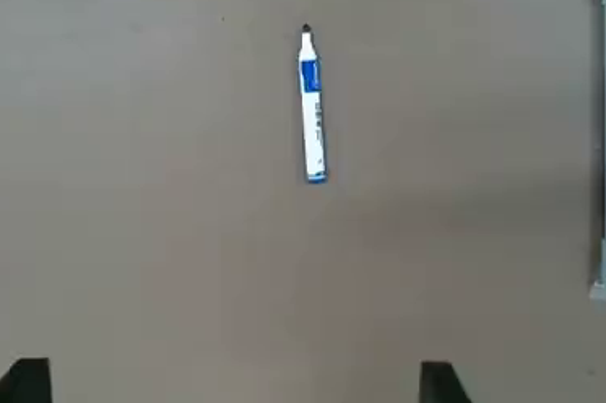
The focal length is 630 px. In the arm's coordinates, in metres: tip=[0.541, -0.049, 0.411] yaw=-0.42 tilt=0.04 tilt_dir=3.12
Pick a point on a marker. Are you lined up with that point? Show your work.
Marker: at (307, 56)
Spot straight below the gripper: (287, 158)
Offset right in the image ~ 0.017 m
Offset up in the image ~ 0.090 m
Image right, in the arm's axes = (cos(yaw), sin(yaw)) = (cos(-0.42), sin(-0.42)) = (0.913, -0.408)
Image up, in the arm's axes = (-sin(yaw), cos(yaw)) = (0.408, 0.913)
Move = offset right * image right + offset up * image up = 0.017 * (0.913, -0.408) + 0.090 * (0.408, 0.913) = (0.052, 0.075) m
New position = tip + move = (0.541, -0.049) + (0.052, 0.075) = (0.593, 0.026) m
Length of the move = sqrt(0.052**2 + 0.075**2) = 0.091 m
Lined up (within 0.02 m)? 0.091 >= 0.02, so no
